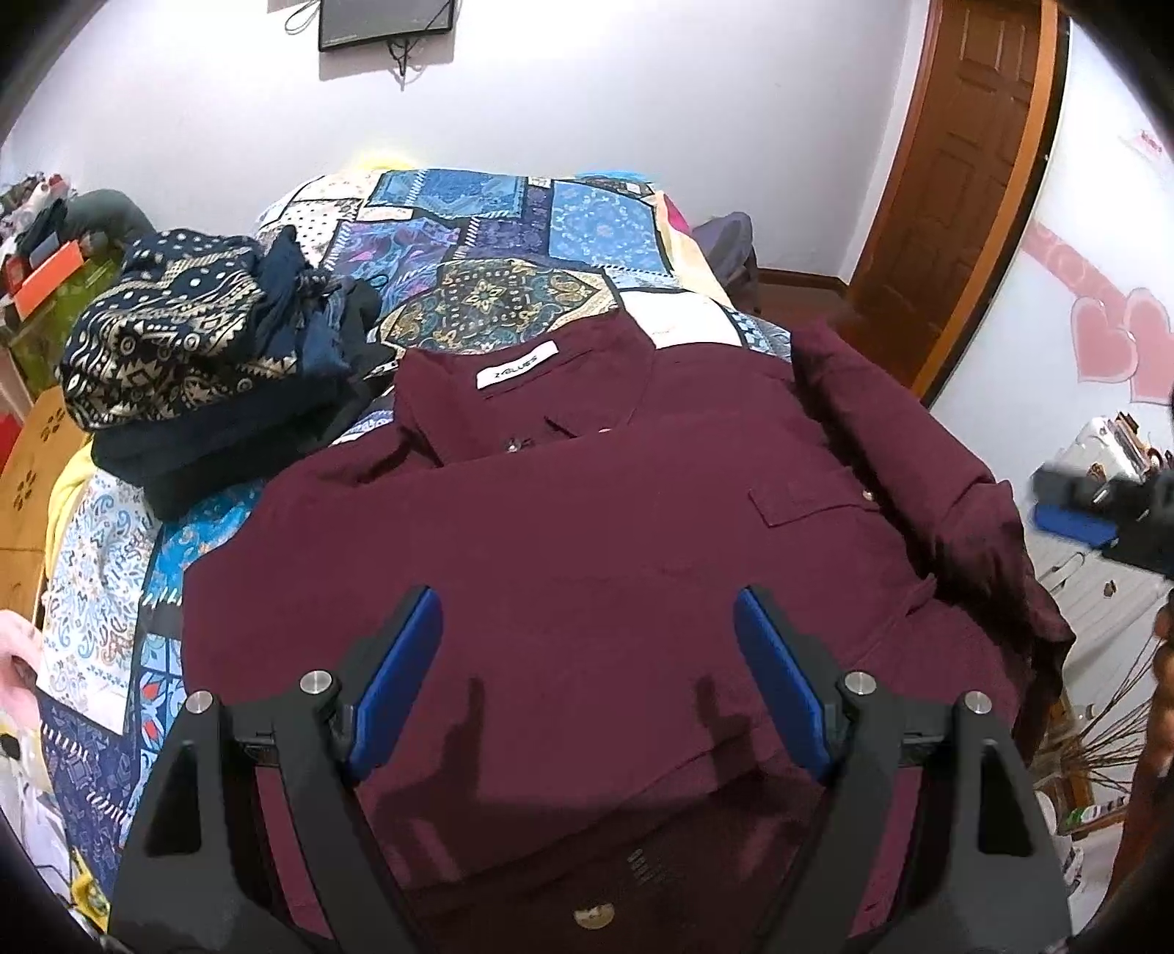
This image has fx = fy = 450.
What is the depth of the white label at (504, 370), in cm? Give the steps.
Real size ≈ 6.5 cm
Opposite edges: (476, 382), (556, 348)
Apparent size = sqrt((556 - 476)^2 + (382 - 348)^2) = 87 px
Depth = focal length * real size / apparent size = 450 * 6.5 / 87 = 33.6 cm
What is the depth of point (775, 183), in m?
1.48
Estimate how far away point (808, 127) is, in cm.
128.2
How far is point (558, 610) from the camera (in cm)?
19.8
